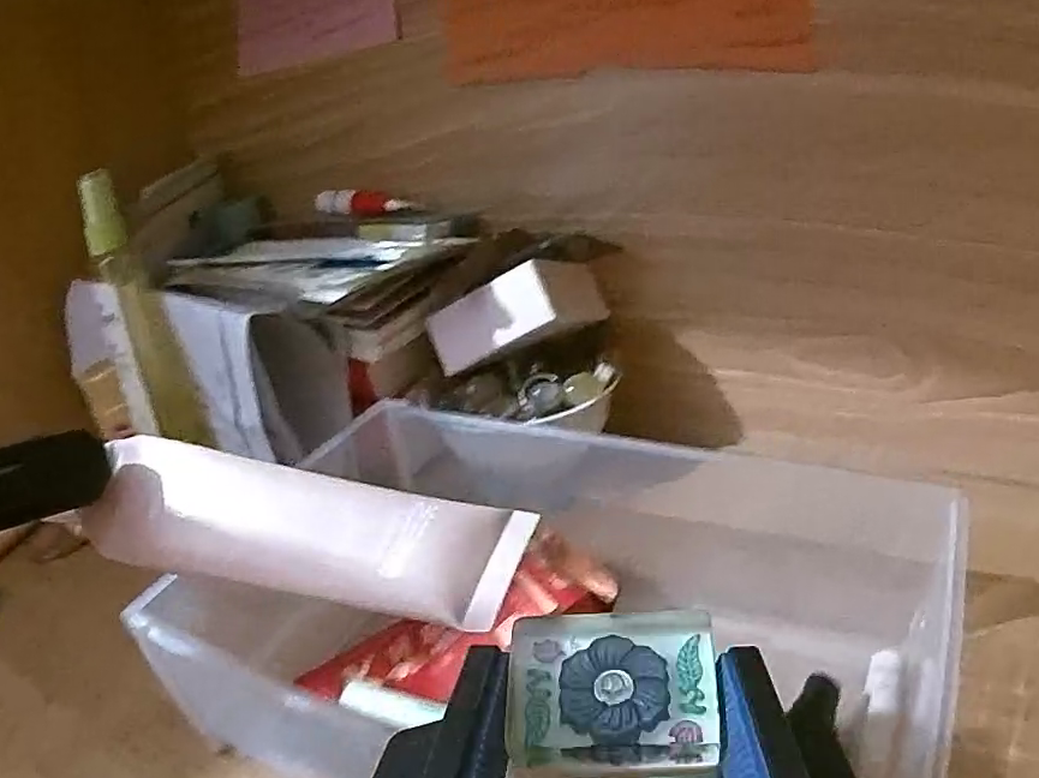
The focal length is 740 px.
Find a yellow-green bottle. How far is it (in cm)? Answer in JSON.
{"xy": [155, 364], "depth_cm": 35.3}
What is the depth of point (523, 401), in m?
0.371
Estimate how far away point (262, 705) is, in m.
0.204
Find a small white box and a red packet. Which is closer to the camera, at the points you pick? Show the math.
Small white box: pixel (543, 299), depth ≈ 35.4 cm
Red packet: pixel (416, 657), depth ≈ 28.8 cm
Depths: 28.8 < 35.4
Closer to the camera: red packet
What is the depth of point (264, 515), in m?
0.147
